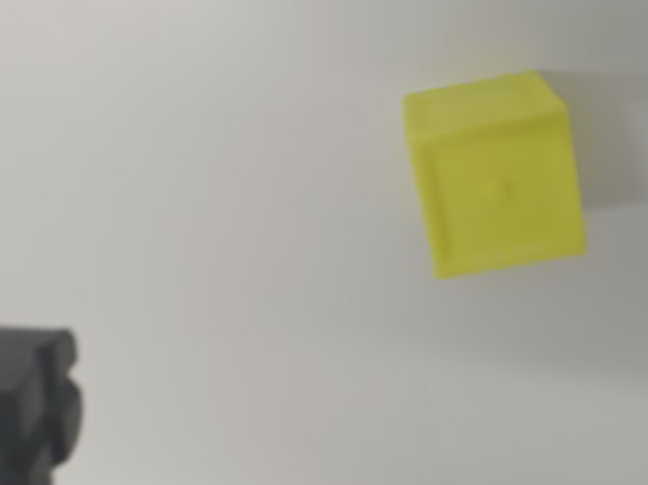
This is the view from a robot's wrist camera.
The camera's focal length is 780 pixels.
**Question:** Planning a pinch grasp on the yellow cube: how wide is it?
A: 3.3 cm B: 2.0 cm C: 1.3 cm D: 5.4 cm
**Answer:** D

